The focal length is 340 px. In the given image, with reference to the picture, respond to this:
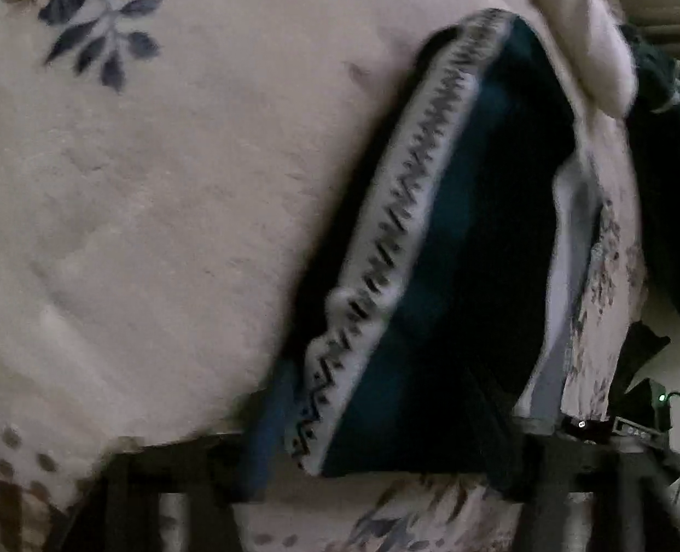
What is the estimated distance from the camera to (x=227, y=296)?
0.12 m

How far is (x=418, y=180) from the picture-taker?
0.389ft

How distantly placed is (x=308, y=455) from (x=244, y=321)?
0.189 ft

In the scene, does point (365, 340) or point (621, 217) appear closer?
point (365, 340)

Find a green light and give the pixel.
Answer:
(662, 397)

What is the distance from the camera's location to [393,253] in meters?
0.12

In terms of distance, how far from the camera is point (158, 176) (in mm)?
107

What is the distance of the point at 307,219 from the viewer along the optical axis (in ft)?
0.47

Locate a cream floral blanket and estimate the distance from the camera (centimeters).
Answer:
(153,230), 10.6 centimeters

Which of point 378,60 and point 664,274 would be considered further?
point 664,274

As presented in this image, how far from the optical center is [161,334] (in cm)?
10.9

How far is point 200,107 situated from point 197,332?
8.7cm

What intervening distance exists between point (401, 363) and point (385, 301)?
24 mm

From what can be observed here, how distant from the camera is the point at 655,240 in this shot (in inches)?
23.76

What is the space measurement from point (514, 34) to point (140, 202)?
19.1 centimetres

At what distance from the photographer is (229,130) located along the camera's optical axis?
120 mm

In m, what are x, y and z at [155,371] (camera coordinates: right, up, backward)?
(-0.069, -0.035, -0.108)

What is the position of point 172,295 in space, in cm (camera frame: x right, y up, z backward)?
(-6.1, -0.7, -11.1)

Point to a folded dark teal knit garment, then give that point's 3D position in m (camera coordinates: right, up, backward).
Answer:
(454, 230), at (0.043, 0.017, -0.122)

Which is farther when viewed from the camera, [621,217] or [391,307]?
[621,217]
